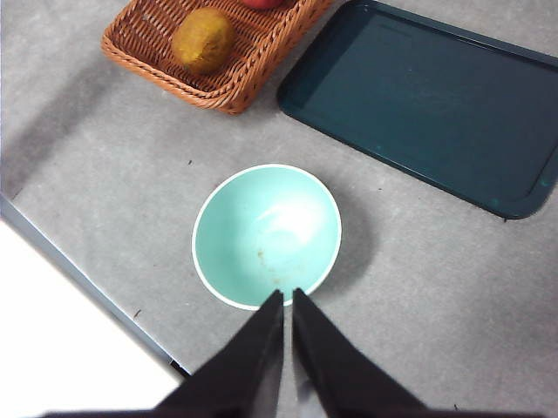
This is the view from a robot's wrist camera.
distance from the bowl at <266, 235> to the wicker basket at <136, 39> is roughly 11.0 inches
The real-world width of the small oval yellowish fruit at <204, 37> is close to 2.7 inches.
